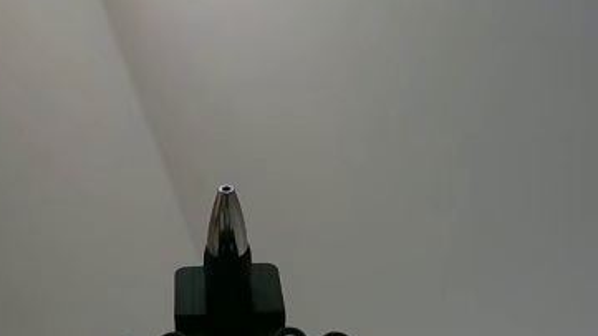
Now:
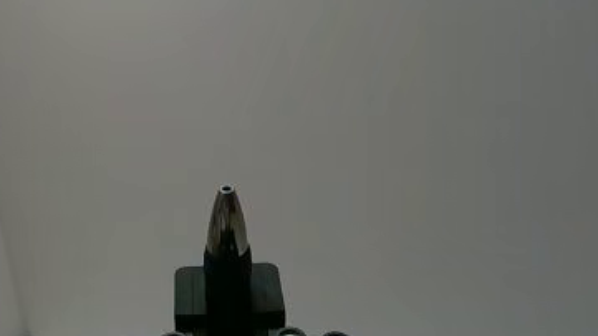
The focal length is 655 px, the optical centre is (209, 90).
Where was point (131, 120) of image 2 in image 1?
[319, 190]
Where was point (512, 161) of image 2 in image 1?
out of view
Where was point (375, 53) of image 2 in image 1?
[516, 57]
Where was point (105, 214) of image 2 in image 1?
[314, 288]
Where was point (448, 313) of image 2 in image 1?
out of view
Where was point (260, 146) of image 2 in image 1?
[440, 175]
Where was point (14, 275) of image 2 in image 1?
out of view
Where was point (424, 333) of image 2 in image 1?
out of view
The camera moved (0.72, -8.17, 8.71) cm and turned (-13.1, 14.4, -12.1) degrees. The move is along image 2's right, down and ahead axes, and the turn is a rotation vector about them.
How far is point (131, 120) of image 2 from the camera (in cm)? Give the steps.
Match in image 1: (319, 190)
Lens distortion: small
With the camera's turn undone = (319, 190) rotated by (13.1, -14.4, 12.1) degrees = (146, 43)
Shift in y = 43 - 120 = -77 px
Pixels from centre = 43 - 90 = -47 px
Depth = (focal length · move down - pixels from centre · move ahead) / shift = (655 · (-8.17) - (-47) · 8.71) / (-77) = (-5351.35 - (-409.37)) / (-77) = -4941.98 / (-77) = 64.2 cm
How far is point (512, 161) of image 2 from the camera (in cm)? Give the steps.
Match in image 1: out of view, so can't triangulate
Depth by eye ≈ 38.5 cm
